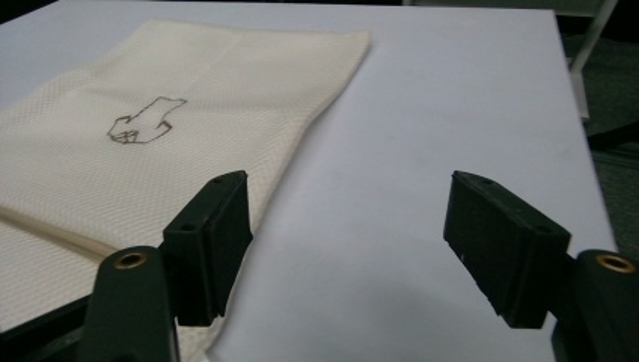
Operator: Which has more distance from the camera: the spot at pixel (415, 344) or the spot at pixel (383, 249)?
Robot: spot at pixel (383, 249)
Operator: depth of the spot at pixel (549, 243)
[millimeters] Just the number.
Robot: 66
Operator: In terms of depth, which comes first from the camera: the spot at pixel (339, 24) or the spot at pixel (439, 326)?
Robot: spot at pixel (439, 326)
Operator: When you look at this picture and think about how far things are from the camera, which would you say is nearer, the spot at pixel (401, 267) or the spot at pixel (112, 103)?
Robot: spot at pixel (401, 267)
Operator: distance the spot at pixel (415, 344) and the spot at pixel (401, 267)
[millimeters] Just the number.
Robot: 37
